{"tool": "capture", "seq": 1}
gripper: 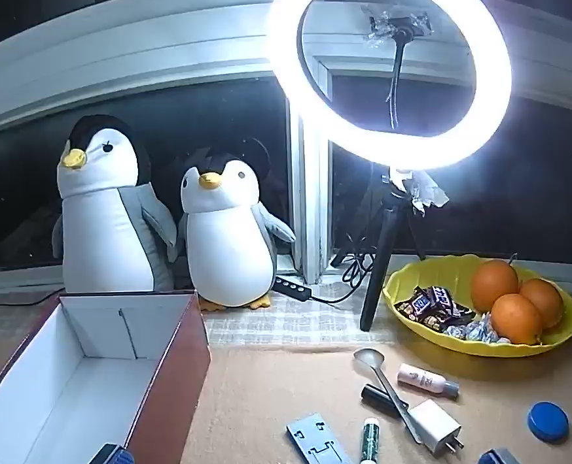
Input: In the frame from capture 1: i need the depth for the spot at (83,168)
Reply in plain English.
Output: The depth is 19.4 inches.
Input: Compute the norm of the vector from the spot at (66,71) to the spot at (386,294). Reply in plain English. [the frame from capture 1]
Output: Straight line: 21.4 inches.
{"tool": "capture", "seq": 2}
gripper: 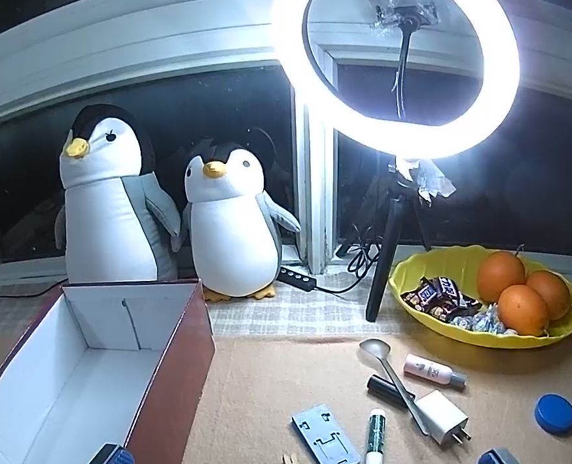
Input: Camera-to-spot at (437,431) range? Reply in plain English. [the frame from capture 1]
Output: 13.0 inches, roughly.
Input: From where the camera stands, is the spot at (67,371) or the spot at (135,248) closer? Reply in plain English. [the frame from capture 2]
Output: The spot at (67,371) is in front.
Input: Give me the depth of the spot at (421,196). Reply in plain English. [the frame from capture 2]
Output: Around 19.8 inches.
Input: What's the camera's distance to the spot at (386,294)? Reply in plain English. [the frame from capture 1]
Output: The camera is 18.9 inches from the spot at (386,294).
